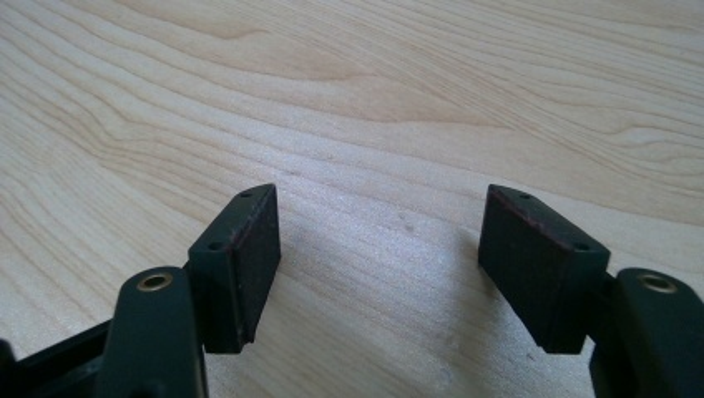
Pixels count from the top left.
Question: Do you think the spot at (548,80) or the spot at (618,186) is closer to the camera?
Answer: the spot at (618,186)

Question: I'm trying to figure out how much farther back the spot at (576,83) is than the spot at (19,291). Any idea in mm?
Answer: approx. 39 millimeters

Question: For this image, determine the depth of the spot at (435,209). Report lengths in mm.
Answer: approx. 119 millimeters

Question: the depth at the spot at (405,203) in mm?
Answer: approx. 120 millimeters

